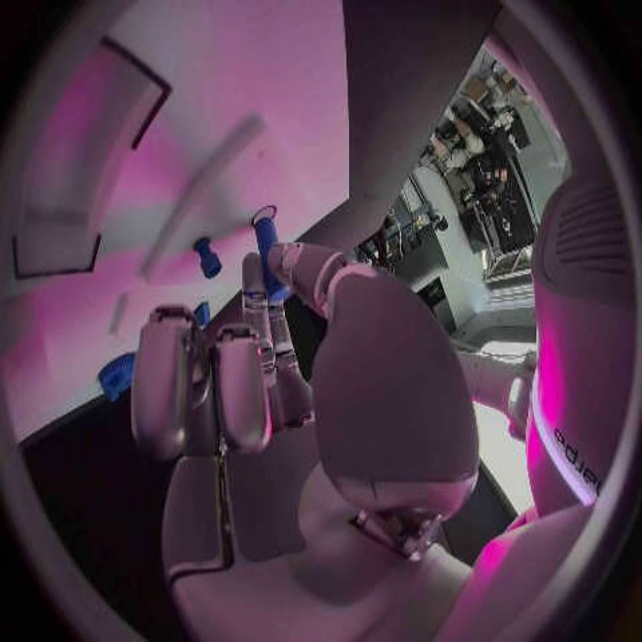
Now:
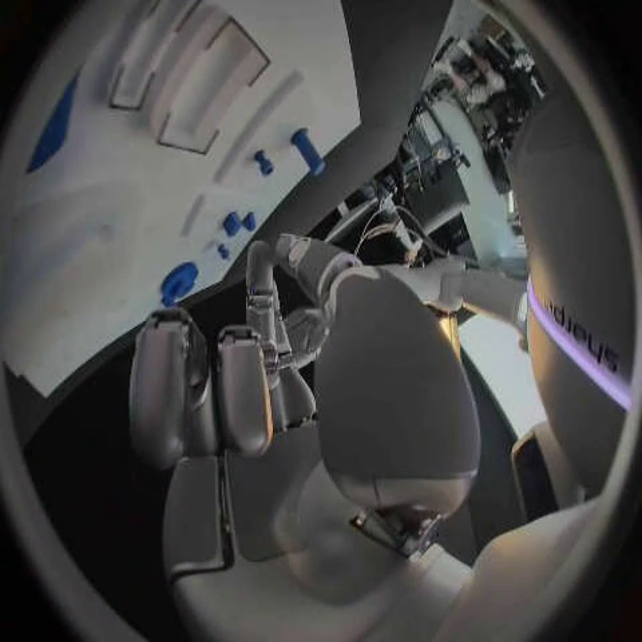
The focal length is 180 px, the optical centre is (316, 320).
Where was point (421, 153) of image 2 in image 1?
[403, 219]
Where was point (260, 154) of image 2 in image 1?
[203, 243]
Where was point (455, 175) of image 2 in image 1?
[434, 240]
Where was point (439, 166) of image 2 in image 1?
[419, 232]
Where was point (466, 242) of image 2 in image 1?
[442, 301]
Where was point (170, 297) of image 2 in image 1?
[111, 388]
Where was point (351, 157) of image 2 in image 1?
[333, 232]
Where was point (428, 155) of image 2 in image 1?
[409, 222]
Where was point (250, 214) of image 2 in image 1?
[203, 306]
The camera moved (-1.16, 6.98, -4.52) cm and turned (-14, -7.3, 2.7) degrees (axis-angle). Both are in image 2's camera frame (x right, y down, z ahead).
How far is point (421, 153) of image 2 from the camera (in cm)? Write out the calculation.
In image 1: (403, 219)
Lens distortion: too large to triangulate
Estimated depth ≈ 101.5 cm
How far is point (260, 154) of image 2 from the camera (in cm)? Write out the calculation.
In image 1: (203, 243)
Lens distortion: too large to triangulate
Estimated depth ≈ 14.3 cm
